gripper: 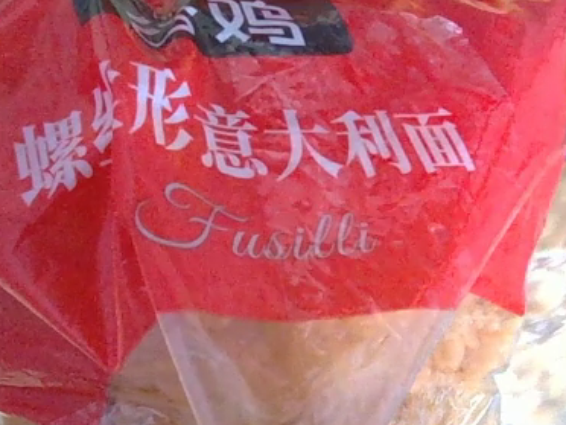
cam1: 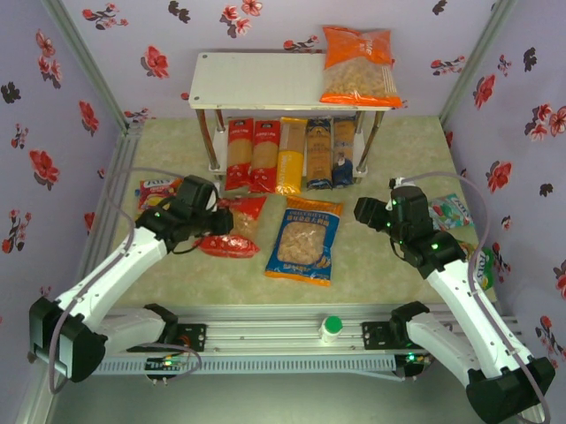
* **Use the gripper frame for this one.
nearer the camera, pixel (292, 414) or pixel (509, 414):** pixel (292, 414)
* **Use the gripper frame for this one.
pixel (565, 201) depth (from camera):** 25.5 centimeters
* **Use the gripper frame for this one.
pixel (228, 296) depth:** 8.1 centimeters
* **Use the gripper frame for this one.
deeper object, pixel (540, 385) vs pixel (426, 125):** pixel (540, 385)
